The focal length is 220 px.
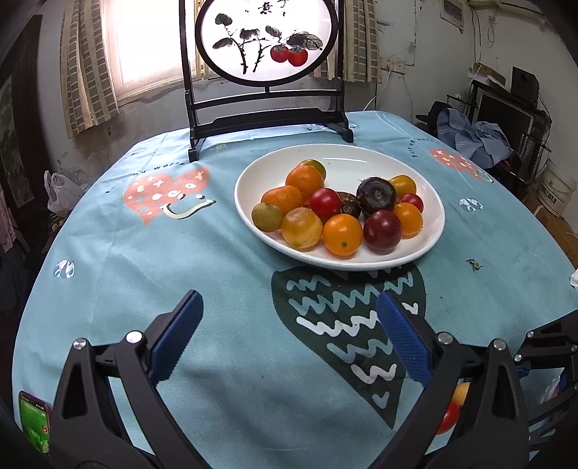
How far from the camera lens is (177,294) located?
0.591ft

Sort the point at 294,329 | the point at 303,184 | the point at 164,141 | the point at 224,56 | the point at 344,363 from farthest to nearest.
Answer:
the point at 164,141 > the point at 224,56 > the point at 303,184 > the point at 294,329 > the point at 344,363

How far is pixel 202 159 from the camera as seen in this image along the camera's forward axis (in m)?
0.392

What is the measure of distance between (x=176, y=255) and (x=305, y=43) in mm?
464

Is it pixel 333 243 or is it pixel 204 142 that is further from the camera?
pixel 204 142

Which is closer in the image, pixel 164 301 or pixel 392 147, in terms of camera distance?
pixel 164 301

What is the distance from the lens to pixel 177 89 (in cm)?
81.5

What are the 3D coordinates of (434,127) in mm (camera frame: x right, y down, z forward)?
(795, -556, 927)

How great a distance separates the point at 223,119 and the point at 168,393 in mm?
494

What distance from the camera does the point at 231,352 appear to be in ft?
0.474

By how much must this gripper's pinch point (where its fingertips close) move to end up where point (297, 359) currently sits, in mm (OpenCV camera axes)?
(7, 61, 11)

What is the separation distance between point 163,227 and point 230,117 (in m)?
0.316

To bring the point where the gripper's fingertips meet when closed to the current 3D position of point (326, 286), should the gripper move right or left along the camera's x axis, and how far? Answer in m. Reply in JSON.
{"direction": "right", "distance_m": 0.034}

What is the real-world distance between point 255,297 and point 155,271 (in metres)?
0.111

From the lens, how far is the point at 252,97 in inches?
16.52

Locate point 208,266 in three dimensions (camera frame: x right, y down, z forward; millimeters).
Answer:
(-78, 37, 205)

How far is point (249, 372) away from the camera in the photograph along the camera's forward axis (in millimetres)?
133

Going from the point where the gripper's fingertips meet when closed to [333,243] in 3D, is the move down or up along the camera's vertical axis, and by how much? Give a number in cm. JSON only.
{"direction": "up", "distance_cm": 2.2}

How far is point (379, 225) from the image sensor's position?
19.1 centimetres

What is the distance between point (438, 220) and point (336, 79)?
41.0 cm

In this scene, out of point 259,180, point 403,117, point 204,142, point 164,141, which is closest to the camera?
point 259,180

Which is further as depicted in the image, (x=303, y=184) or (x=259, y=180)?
(x=259, y=180)

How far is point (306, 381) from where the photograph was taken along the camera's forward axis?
5.05 inches

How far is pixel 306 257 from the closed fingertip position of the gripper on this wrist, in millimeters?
43

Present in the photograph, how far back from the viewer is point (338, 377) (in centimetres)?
13.0

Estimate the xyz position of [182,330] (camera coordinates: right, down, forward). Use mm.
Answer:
(-48, 45, 83)

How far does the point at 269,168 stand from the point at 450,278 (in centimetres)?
27.1
